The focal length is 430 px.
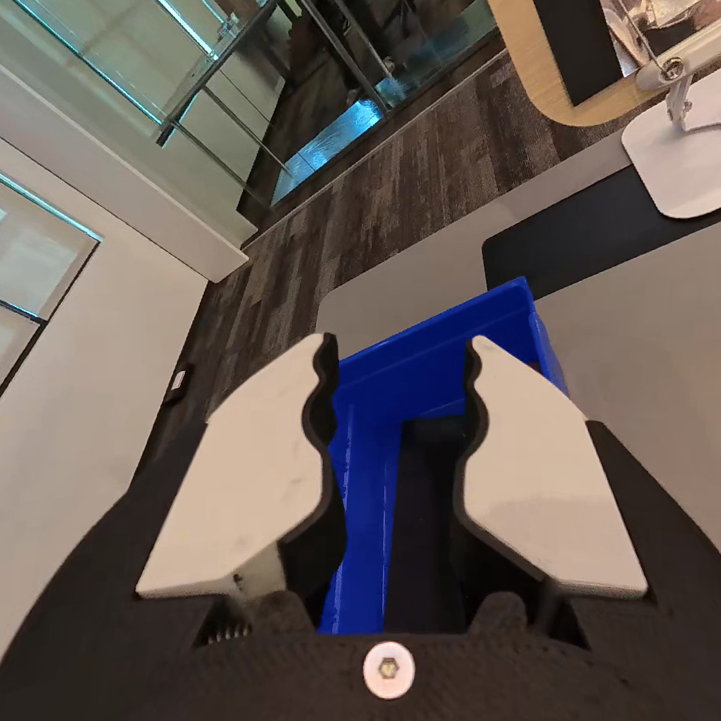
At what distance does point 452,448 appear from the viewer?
0.381 metres

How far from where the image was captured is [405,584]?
347 millimetres

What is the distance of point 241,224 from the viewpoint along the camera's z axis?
3516 mm

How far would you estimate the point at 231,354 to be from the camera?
8.722ft

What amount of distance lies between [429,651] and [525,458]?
1.64 inches

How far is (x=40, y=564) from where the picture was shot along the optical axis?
83.63 inches

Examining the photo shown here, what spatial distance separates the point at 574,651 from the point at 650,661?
0.037 ft

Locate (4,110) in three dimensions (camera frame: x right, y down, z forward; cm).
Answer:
(-191.4, -135.8, 261.4)

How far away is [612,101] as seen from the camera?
27.2 centimetres

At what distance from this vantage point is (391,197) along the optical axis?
2298mm

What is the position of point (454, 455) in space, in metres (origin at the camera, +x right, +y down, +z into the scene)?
(0.087, 0.085, 0.376)

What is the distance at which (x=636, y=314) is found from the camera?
0.327 m

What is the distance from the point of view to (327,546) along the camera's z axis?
0.073 m

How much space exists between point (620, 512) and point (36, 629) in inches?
3.42

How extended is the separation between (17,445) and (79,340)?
0.652 metres

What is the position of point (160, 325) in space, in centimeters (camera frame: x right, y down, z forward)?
(-129.8, -22.5, 305.2)
